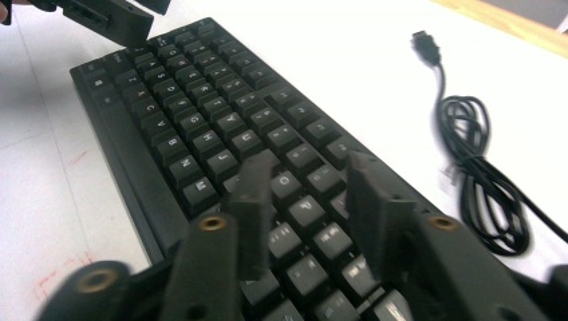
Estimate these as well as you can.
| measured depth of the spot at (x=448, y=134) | 20 centimeters. |
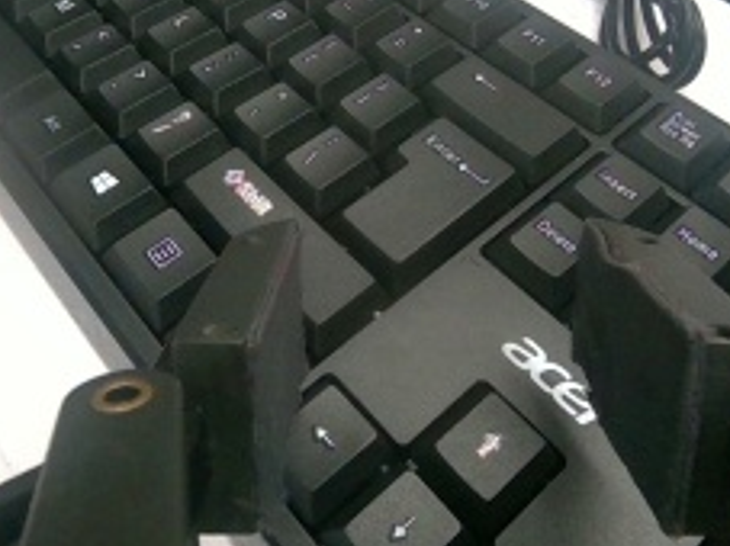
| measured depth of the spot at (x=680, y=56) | 17 centimeters. |
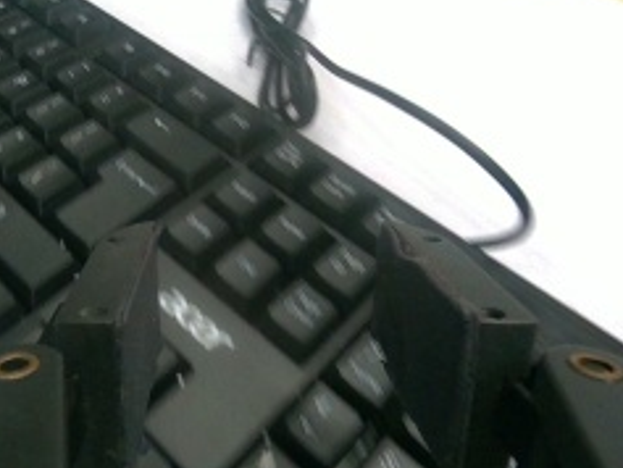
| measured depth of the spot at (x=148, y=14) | 26 centimeters. |
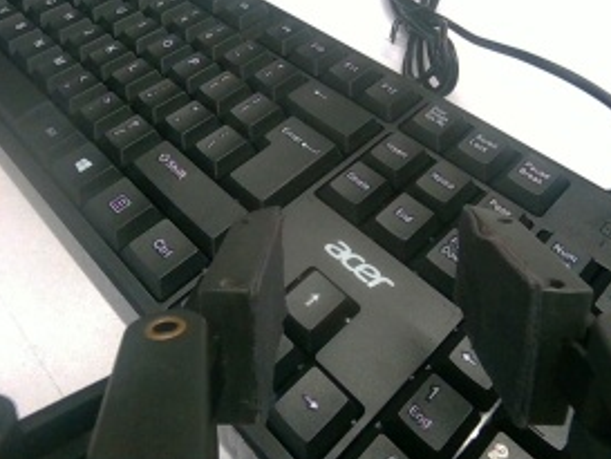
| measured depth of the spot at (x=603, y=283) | 13 centimeters. |
